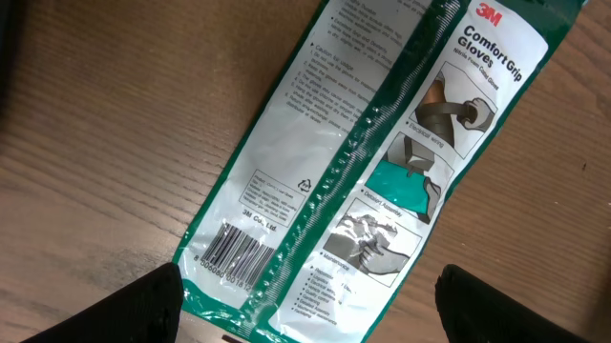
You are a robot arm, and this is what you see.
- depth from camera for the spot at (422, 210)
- ~191 mm
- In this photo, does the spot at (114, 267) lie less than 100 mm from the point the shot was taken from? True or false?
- false
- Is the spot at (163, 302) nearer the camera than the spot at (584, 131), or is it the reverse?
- the spot at (163, 302)
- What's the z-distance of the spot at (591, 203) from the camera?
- ~228 mm
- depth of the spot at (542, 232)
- ~227 mm
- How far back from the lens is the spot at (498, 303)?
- ~68 mm
